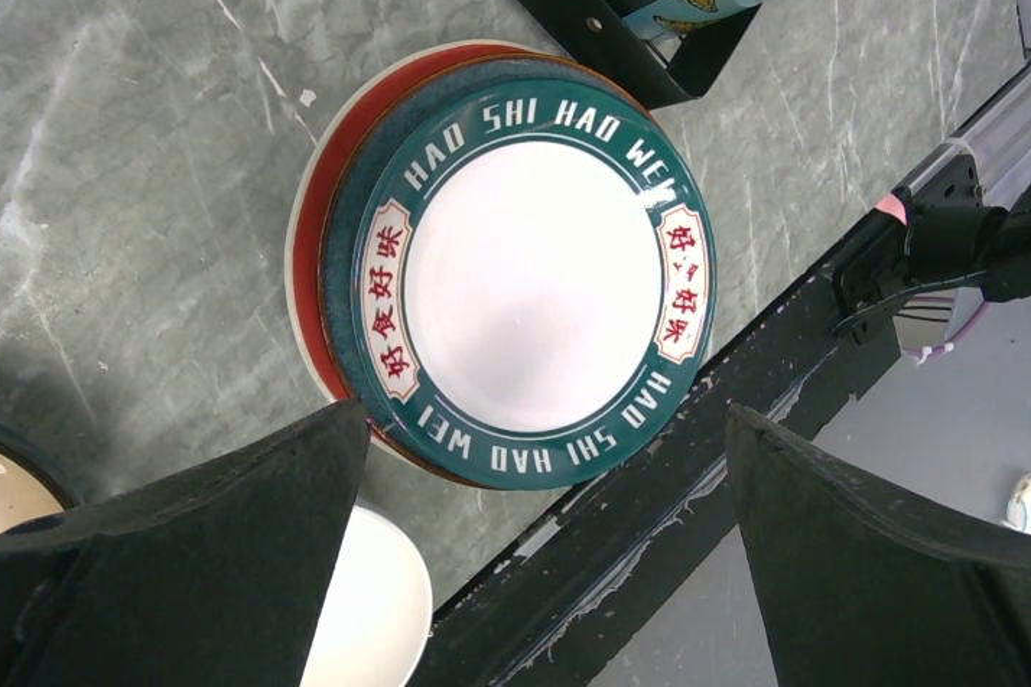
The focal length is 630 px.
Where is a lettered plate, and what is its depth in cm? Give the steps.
Position in the image: (533, 296)
Opposite edges: (532, 81), (532, 488)
Apparent size = 488 − 81 = 407 px
True size ≈ 19.6 cm
Distance from the camera = focal length × true size / apparent size = 630 × 19.6 / 407 = 30.3 cm
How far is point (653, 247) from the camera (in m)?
0.349
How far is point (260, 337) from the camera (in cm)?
28.2
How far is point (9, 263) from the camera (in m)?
0.234
